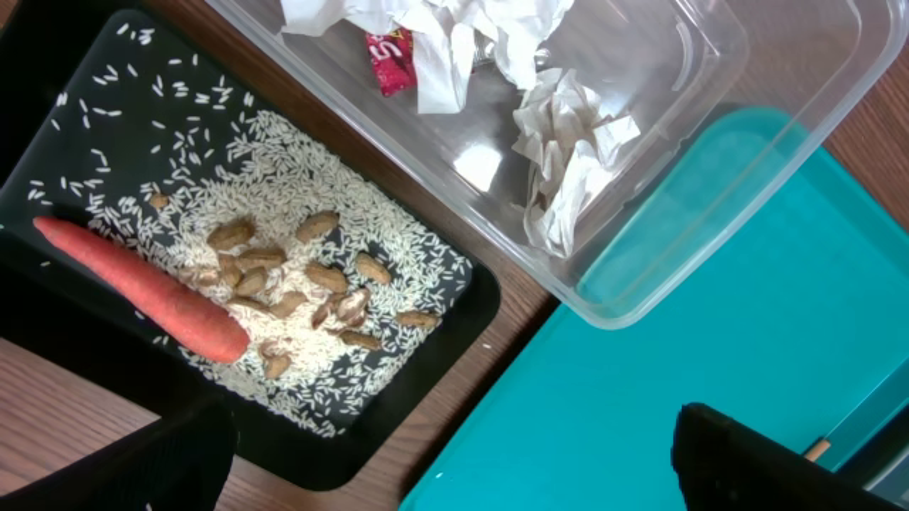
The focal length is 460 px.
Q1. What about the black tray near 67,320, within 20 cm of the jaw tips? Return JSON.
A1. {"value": false}

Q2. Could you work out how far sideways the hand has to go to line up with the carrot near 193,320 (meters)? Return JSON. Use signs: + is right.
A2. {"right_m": -0.153}

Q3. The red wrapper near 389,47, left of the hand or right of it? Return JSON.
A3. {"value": "left"}

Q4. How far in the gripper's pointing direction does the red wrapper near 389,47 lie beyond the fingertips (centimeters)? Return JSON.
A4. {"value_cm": 17.6}

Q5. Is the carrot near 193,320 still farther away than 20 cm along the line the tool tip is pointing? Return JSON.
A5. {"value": false}

